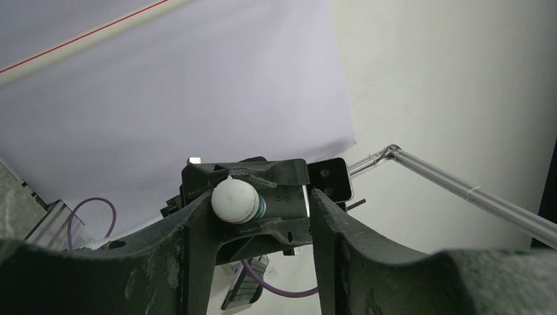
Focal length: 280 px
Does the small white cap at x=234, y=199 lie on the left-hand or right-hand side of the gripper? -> left
